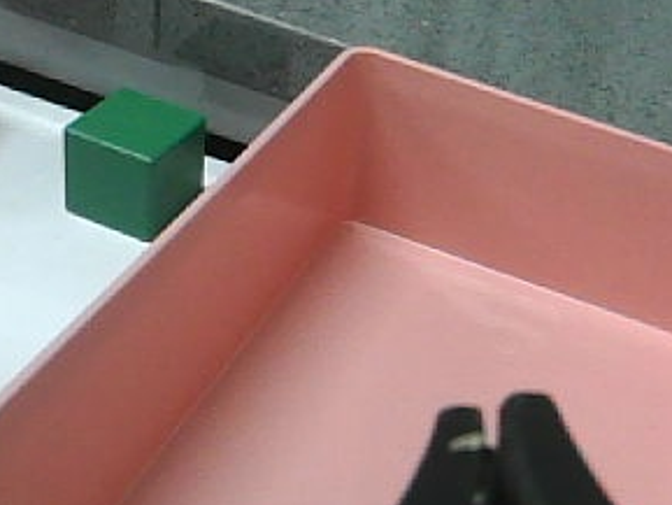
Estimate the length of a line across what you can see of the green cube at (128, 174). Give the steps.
Actual span ≈ 6.7 cm
Edges: (111, 226), (153, 98)
Span in the image = sqrt((153 - 111)^2 + (226 - 98)^2) = 135 px
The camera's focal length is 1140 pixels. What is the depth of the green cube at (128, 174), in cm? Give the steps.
Distance from the camera = focal length * actual span / span in the image = 1140 * 6.7 / 135 = 56.6 cm
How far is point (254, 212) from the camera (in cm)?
48.1
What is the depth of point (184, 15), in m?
0.586
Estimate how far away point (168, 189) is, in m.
0.564
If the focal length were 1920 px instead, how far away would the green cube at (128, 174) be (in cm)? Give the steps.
Distance from the camera = focal length * actual span / span in the image = 1920 * 6.7 / 135 = 95.3 cm
